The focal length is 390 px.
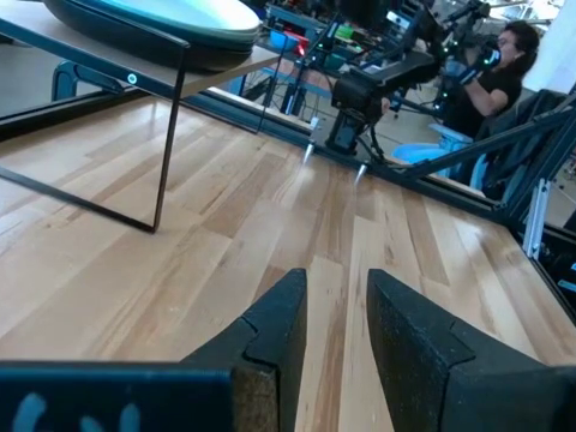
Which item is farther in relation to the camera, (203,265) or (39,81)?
(39,81)

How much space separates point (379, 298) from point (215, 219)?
1.215 ft

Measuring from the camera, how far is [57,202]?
38.2cm

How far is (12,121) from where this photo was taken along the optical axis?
1.484 feet

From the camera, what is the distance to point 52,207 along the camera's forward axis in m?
0.373

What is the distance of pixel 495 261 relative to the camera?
23.22 inches

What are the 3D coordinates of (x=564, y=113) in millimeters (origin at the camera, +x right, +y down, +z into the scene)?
(469, -174, 633)

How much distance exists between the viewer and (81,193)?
1.330ft

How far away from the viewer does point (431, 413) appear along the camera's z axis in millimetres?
65

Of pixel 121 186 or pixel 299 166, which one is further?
pixel 299 166

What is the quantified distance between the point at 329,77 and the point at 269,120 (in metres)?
1.069

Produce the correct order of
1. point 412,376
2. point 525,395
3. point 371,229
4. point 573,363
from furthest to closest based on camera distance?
1. point 371,229
2. point 573,363
3. point 412,376
4. point 525,395

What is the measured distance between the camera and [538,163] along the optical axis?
2.248ft

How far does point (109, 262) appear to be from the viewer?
0.336 m

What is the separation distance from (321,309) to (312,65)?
159.8 cm

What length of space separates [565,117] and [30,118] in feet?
2.613

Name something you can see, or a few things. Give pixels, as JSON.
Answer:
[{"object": "person", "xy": [508, 60]}]

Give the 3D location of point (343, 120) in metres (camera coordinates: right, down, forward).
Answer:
(0.105, -0.178, 0.724)
